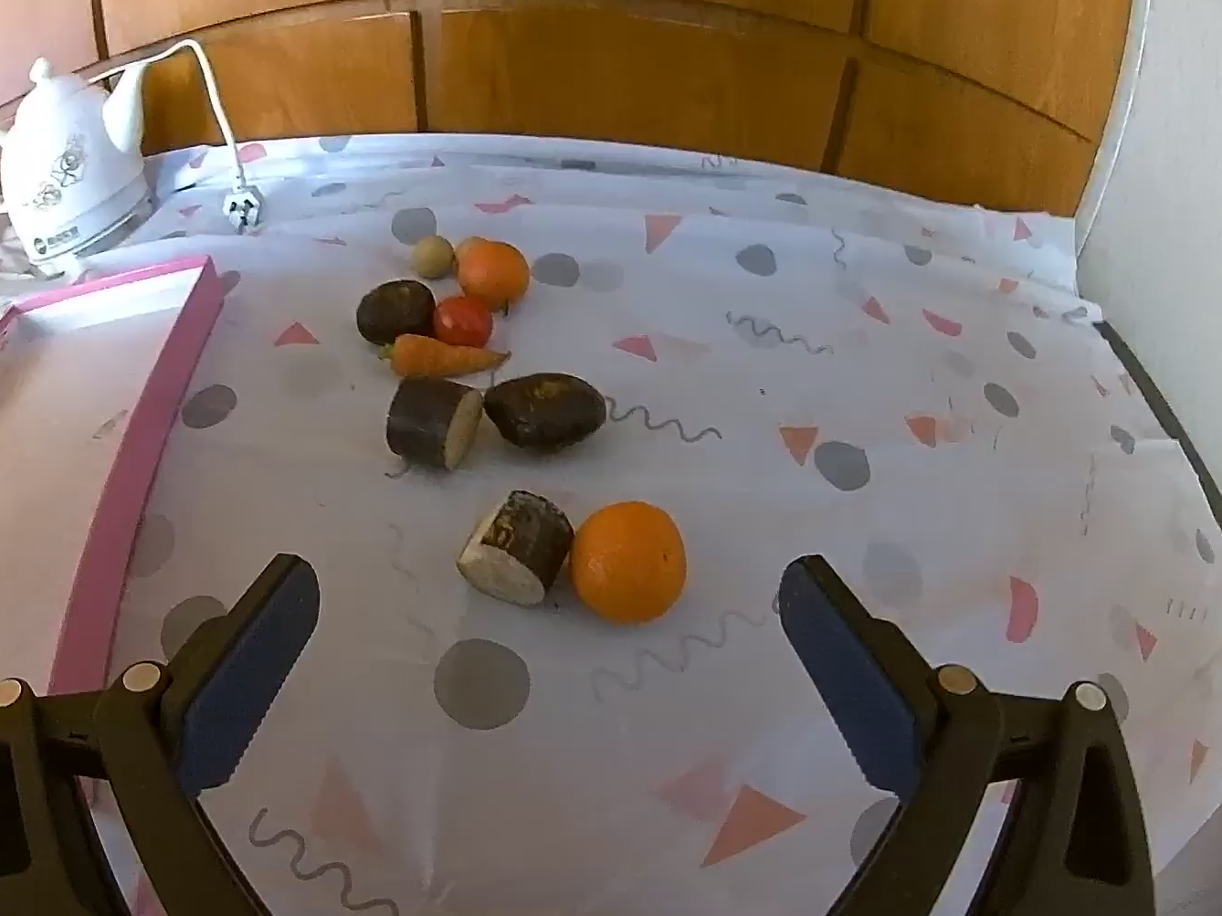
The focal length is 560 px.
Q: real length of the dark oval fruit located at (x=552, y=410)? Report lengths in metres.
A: 0.049 m.
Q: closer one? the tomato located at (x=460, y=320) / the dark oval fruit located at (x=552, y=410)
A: The dark oval fruit.
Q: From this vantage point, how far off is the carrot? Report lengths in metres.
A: 0.259 m.
